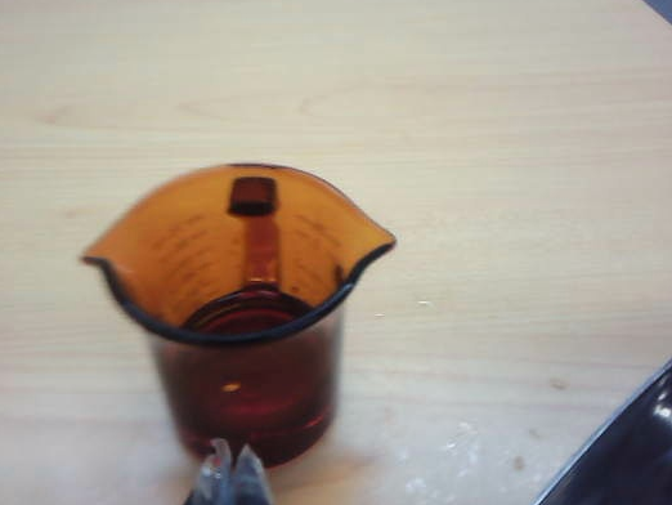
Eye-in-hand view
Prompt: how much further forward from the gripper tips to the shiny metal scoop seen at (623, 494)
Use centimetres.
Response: 1.3 centimetres.

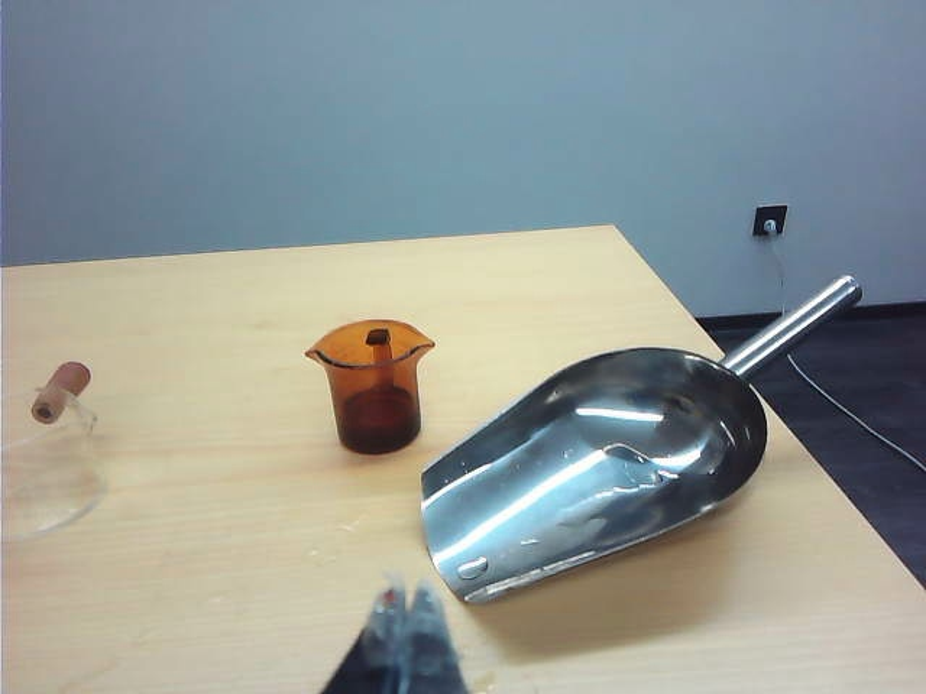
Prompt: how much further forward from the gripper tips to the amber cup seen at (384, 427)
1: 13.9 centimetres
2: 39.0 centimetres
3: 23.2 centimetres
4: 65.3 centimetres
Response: 3

